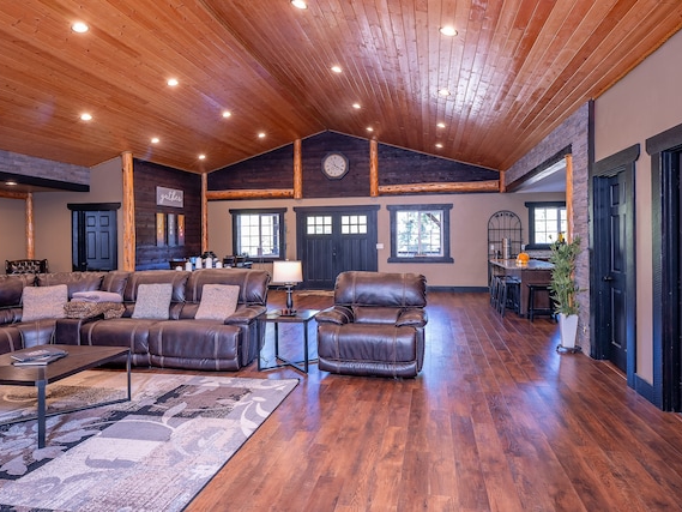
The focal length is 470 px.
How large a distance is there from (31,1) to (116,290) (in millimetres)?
2947

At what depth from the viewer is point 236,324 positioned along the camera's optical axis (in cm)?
466

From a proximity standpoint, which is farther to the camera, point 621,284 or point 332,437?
point 621,284

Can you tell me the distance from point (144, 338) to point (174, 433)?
187 cm

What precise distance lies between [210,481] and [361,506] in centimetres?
82

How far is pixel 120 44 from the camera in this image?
5378 millimetres

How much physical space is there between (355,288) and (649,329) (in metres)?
2.59

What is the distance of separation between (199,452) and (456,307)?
6.54m

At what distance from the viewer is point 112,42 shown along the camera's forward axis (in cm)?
530

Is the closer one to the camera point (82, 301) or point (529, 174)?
point (82, 301)

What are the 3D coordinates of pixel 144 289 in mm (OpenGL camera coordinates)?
(-2192, -374, -5303)

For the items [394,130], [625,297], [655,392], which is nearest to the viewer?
[655,392]

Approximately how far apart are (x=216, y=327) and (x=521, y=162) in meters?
6.49

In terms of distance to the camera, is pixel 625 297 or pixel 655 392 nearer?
pixel 655 392

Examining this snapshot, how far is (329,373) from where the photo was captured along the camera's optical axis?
4.50m

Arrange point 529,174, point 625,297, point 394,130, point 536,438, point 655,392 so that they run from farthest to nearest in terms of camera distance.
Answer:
point 394,130 > point 529,174 > point 625,297 > point 655,392 > point 536,438

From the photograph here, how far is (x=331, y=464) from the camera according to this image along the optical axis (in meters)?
2.65

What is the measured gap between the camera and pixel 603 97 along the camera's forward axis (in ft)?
14.9

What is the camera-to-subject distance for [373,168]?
37.1ft

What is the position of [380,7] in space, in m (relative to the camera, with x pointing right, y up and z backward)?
(0.33, 2.09, -3.96)

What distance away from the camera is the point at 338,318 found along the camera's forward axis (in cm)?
448

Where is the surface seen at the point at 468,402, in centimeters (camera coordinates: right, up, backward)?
(99, -114, -365)

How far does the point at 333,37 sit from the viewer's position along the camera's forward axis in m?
5.06
